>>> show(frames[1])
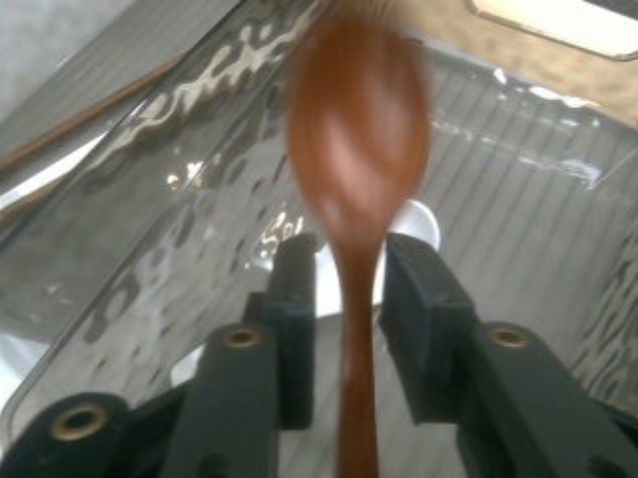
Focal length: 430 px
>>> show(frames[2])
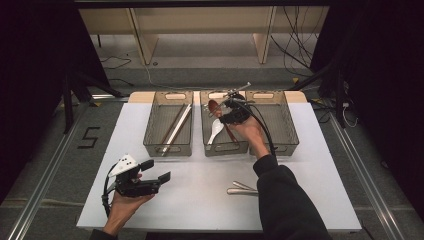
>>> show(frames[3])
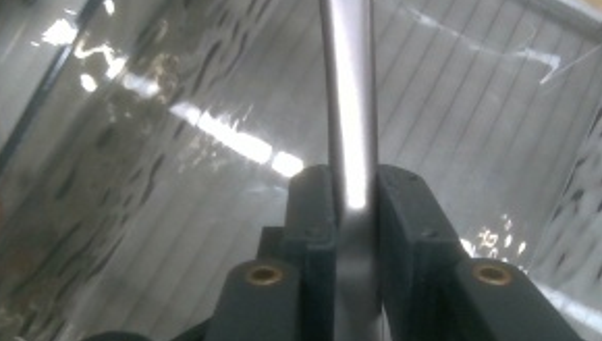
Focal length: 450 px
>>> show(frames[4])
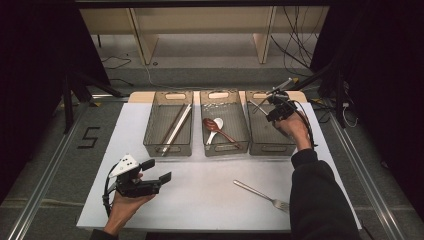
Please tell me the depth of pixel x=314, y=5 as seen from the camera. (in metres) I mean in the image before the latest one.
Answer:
~0.204 metres
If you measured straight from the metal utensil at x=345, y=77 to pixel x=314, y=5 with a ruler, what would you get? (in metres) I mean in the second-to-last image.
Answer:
~0.133 metres
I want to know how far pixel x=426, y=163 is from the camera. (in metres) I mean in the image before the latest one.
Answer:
~0.193 metres
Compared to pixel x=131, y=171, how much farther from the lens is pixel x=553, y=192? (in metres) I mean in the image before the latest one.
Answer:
~0.034 metres
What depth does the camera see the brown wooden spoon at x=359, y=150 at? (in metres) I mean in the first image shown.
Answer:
~0.112 metres
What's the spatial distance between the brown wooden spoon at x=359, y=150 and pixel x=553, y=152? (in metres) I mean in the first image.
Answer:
~0.158 metres
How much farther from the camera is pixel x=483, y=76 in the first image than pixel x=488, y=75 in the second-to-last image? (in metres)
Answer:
0.044 metres
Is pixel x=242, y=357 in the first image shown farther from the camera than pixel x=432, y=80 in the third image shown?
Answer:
No
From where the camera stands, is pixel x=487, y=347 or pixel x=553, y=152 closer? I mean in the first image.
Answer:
Pixel x=487, y=347
